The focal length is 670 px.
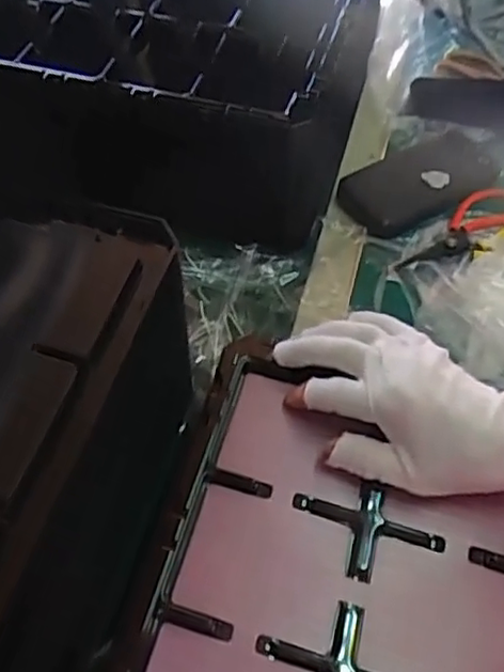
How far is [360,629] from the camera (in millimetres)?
375

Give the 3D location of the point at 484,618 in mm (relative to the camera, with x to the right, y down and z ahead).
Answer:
(128, 155, 385)

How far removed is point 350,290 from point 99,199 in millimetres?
269

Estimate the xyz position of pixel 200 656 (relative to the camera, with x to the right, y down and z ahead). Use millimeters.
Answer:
(-28, 170, 365)

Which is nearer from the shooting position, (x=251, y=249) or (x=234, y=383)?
(x=234, y=383)

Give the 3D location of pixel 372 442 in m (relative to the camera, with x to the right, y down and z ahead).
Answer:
(0.071, 0.063, 0.406)

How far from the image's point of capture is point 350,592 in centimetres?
38.6

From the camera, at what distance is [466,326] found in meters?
0.530

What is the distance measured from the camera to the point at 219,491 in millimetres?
413

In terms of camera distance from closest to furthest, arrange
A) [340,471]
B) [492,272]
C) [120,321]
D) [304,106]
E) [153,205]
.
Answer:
[120,321], [340,471], [304,106], [492,272], [153,205]

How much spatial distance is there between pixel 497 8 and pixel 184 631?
0.723 meters

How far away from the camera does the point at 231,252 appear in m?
0.608

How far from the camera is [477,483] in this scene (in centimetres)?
39.0

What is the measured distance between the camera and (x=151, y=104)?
0.539 m

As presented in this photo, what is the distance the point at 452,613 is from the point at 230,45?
466 millimetres

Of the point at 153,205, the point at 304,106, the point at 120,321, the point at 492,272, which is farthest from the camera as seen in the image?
the point at 153,205

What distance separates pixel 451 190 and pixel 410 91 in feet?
0.538

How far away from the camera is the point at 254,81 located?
0.583 metres

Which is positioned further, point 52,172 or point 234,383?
point 52,172

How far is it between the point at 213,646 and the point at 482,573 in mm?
158

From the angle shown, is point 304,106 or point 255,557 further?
point 304,106

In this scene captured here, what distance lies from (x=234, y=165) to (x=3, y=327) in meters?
0.292

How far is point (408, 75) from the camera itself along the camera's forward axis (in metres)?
0.766
